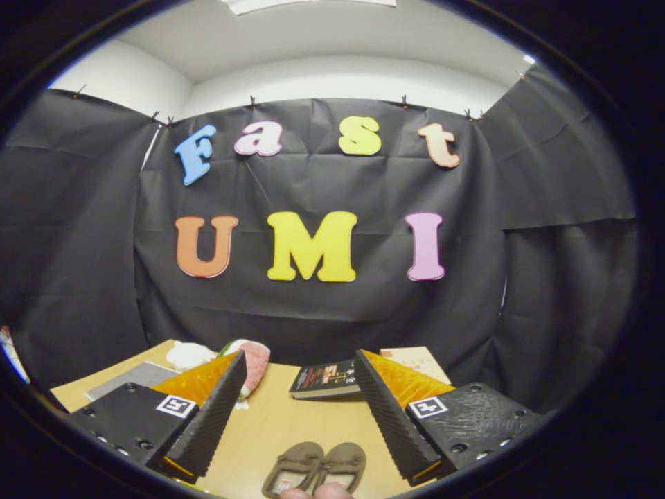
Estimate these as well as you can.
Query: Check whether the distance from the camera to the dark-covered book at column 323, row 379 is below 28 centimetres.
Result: No.
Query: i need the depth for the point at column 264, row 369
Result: It's about 61.8 centimetres away.
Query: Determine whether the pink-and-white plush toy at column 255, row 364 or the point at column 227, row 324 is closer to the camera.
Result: I'd say the pink-and-white plush toy at column 255, row 364.
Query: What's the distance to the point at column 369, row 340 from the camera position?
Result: 82.9 centimetres, roughly.
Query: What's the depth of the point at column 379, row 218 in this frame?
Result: Estimated at 86.7 centimetres.
